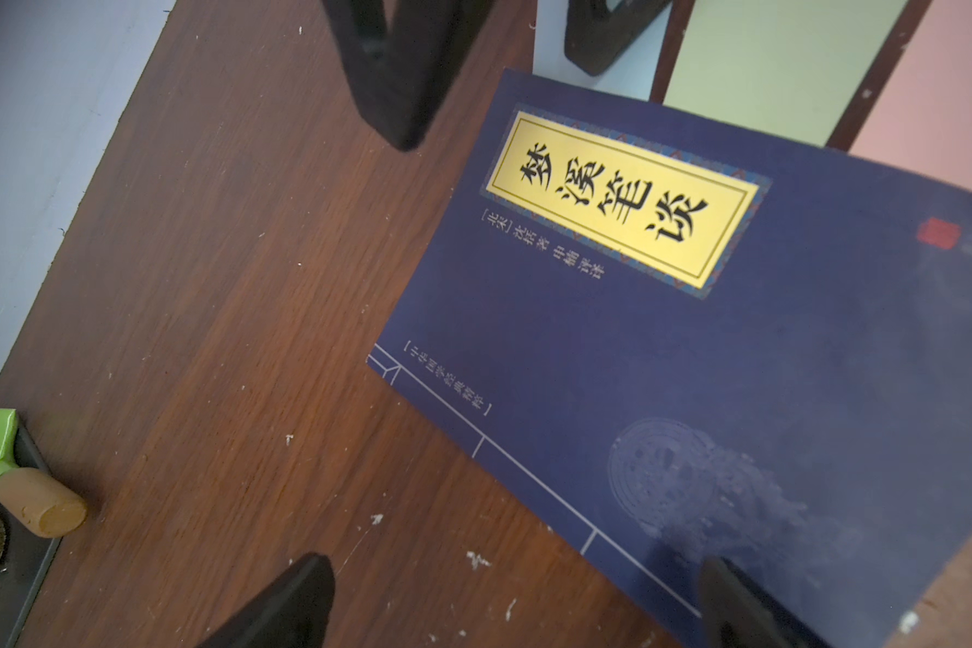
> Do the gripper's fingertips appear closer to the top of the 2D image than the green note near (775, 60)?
No.
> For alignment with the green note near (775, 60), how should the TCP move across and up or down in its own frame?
3.5 inches right; 4.4 inches up.
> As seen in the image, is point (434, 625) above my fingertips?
No.
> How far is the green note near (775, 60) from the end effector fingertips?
About 6.6 inches.
